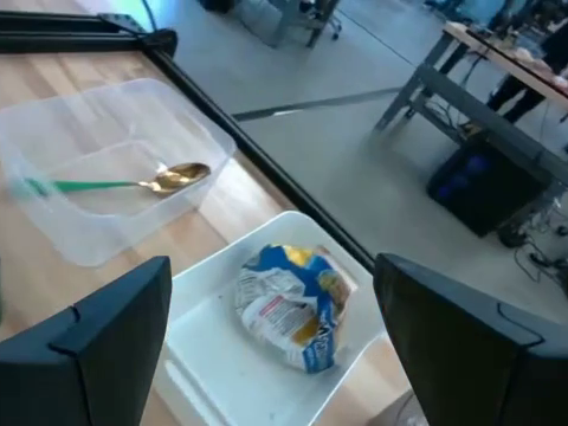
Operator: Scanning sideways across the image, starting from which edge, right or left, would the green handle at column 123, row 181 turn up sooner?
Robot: left
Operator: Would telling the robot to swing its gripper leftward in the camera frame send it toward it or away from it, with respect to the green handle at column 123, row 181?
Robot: toward it
